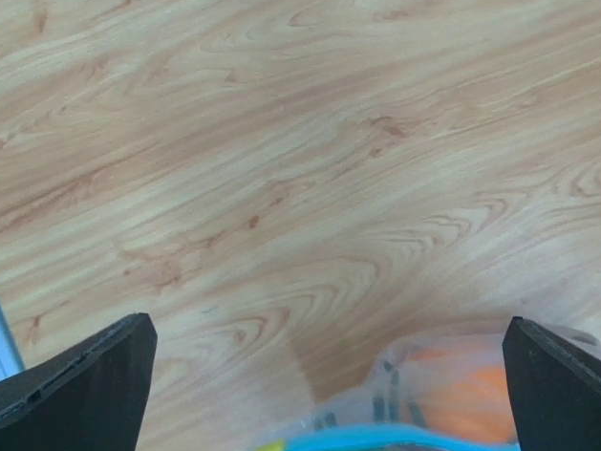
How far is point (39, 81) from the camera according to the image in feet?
1.425

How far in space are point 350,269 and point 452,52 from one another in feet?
0.559

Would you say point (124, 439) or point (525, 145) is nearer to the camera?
point (124, 439)

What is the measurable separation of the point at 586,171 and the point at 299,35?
0.225m

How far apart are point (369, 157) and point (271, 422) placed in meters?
0.195

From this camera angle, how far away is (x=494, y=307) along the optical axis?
0.428 metres

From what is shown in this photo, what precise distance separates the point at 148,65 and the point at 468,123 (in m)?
0.226

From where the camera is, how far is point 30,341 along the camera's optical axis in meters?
0.423

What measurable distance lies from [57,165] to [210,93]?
115mm

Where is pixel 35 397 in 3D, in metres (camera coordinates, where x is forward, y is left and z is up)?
(0.092, 0.039, -0.026)

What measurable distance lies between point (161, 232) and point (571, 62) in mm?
314

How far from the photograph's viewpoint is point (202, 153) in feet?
1.419

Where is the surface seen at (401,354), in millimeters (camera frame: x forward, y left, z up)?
(405, -67, -86)

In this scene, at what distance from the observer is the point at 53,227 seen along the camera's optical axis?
0.428 m

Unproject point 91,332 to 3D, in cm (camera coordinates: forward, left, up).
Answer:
(42.4, 14.1, -7.2)

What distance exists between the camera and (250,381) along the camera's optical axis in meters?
0.423

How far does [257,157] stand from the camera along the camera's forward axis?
43.3cm

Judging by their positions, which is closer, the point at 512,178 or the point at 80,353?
the point at 80,353

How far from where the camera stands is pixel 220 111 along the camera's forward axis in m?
0.435

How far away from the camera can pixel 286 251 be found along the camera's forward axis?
0.429 m
